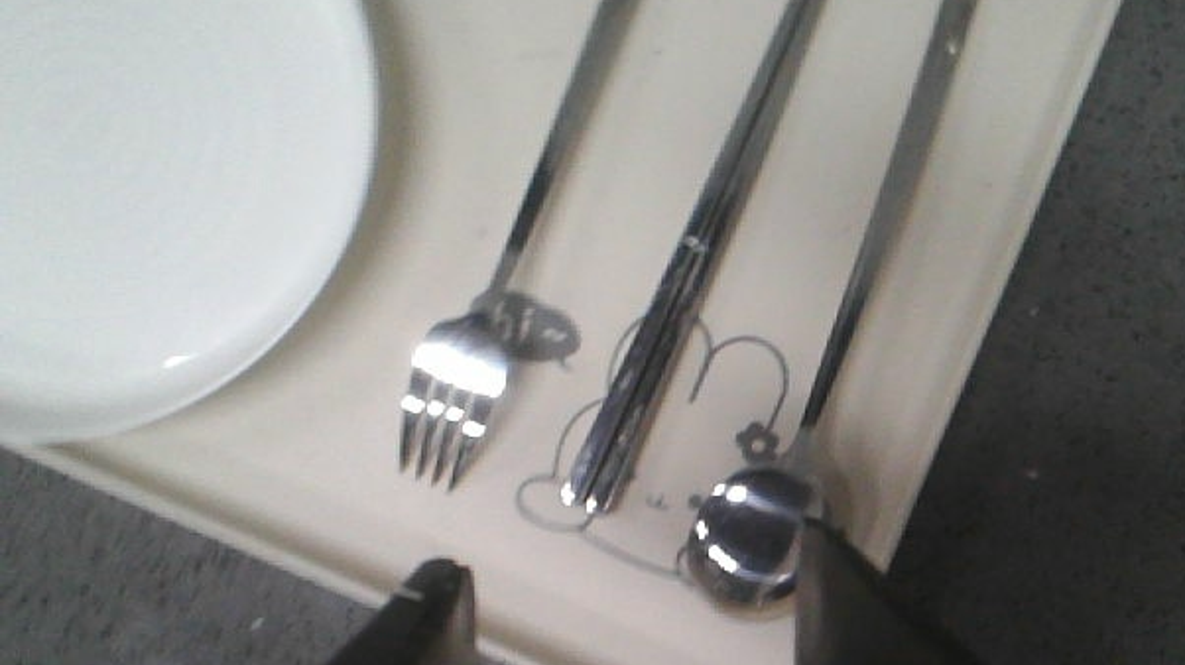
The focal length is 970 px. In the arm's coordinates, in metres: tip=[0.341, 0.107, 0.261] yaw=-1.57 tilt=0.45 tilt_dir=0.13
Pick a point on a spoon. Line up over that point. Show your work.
Spoon: pixel (741, 553)
Where the gripper would land: (676, 522)
Offset right in the image ≈ 0.017 m
Offset up in the image ≈ -0.008 m
Image right, in the arm's axes = (cos(yaw), sin(yaw)) = (cos(-1.57), sin(-1.57)) = (0.001, -1.000)
Image up, in the arm's axes = (-sin(yaw), cos(yaw)) = (1.000, 0.001)
Move = offset right * image right + offset up * image up = 0.017 * (0.001, -1.000) + (-0.008) * (1.000, 0.001) = (-0.008, -0.017) m
New position = tip + move = (0.341, 0.107) + (-0.008, -0.017) = (0.333, 0.090) m
Length of the move = sqrt((-0.008)^2 + (-0.017)^2) = 0.019 m
Already lined up (within 0.02 m)? 0.019 < 0.02, so yes
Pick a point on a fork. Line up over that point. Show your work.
Fork: pixel (461, 361)
Where the gripper would land: (676, 522)
Offset right in the image ≈ -0.058 m
Offset up in the image ≈ 0.045 m
Image right, in the arm's axes = (cos(yaw), sin(yaw)) = (cos(-1.57), sin(-1.57)) = (0.001, -1.000)
Image up, in the arm's axes = (-sin(yaw), cos(yaw)) = (1.000, 0.001)
Move = offset right * image right + offset up * image up = -0.058 * (0.001, -1.000) + 0.045 * (1.000, 0.001) = (0.045, 0.058) m
New position = tip + move = (0.341, 0.107) + (0.045, 0.058) = (0.386, 0.165) m
Length of the move = sqrt(0.045^2 + 0.058^2) = 0.073 m
Already lined up (within 0.02 m)? 0.073 >= 0.02, so no
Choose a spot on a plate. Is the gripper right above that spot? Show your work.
Plate: pixel (189, 71)
Where the gripper would land: (676, 522)
Offset right in the image ≈ -0.132 m
Offset up in the image ≈ 0.127 m
Image right, in the arm's axes = (cos(yaw), sin(yaw)) = (cos(-1.57), sin(-1.57)) = (0.001, -1.000)
Image up, in the arm's axes = (-sin(yaw), cos(yaw)) = (1.000, 0.001)
Move = offset right * image right + offset up * image up = -0.132 * (0.001, -1.000) + 0.127 * (1.000, 0.001) = (0.127, 0.132) m
New position = tip + move = (0.341, 0.107) + (0.127, 0.132) = (0.468, 0.239) m
Length of the move = sqrt(0.127^2 + 0.132^2) = 0.183 m
Lined up (within 0.02 m)? 0.183 >= 0.02, so no
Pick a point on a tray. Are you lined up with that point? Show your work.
Tray: pixel (278, 465)
Where the gripper would land: (676, 522)
Offset right in the image ≈ -0.110 m
Offset up in the image ≈ 0.017 m
Image right, in the arm's axes = (cos(yaw), sin(yaw)) = (cos(-1.57), sin(-1.57)) = (0.001, -1.000)
Image up, in the arm's axes = (-sin(yaw), cos(yaw)) = (1.000, 0.001)
Move = offset right * image right + offset up * image up = -0.110 * (0.001, -1.000) + 0.017 * (1.000, 0.001) = (0.017, 0.110) m
New position = tip + move = (0.341, 0.107) + (0.017, 0.110) = (0.358, 0.217) m
Length of the move = sqrt(0.017^2 + 0.110^2) = 0.111 m
Lined up (within 0.02 m)? 0.111 >= 0.02, so no
